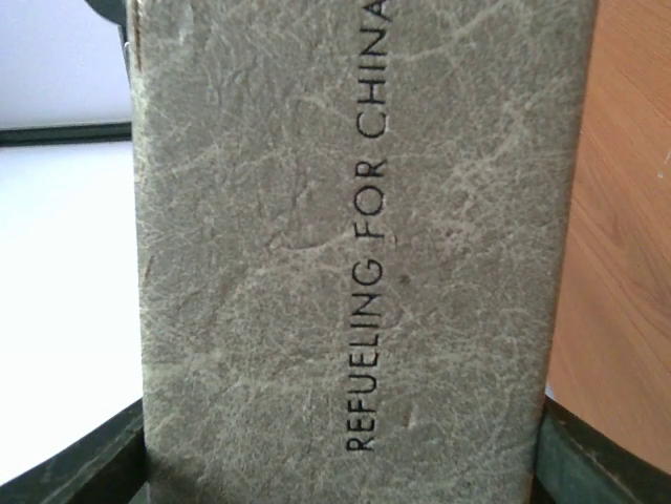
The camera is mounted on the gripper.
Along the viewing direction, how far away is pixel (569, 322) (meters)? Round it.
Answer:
It's 0.39 m away.
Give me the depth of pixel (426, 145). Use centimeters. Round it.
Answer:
Estimated at 6 cm.
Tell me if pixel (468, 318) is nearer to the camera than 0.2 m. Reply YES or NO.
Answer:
YES
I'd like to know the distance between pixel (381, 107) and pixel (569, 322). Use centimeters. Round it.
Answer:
Around 40 cm, point to point.
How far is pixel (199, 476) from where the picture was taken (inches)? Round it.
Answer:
About 3 in from the camera.
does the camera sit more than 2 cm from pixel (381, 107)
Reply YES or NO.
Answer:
YES
